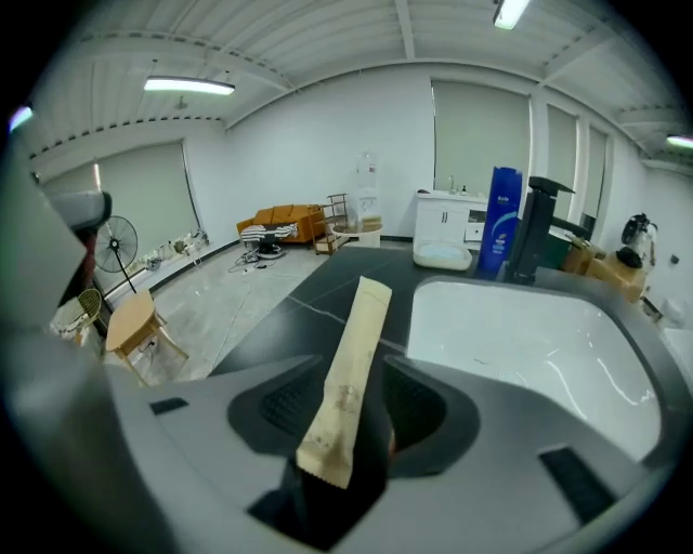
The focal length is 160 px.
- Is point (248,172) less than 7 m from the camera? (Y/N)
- Y
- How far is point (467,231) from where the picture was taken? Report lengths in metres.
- approx. 1.81 m
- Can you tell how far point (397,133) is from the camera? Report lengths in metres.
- approx. 1.90 m
